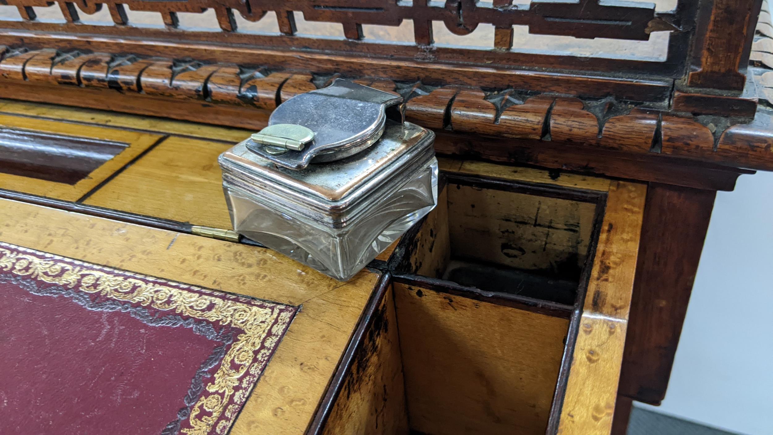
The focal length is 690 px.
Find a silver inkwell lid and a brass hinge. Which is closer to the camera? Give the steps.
Silver inkwell lid: at (332, 177), depth ≈ 22.5 cm
Brass hinge: at (215, 233), depth ≈ 26.3 cm
Compare the depths: 22.5 < 26.3
Closer to the camera: silver inkwell lid
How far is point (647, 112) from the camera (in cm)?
24.7
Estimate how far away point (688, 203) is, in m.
0.26
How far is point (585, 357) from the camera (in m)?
0.21
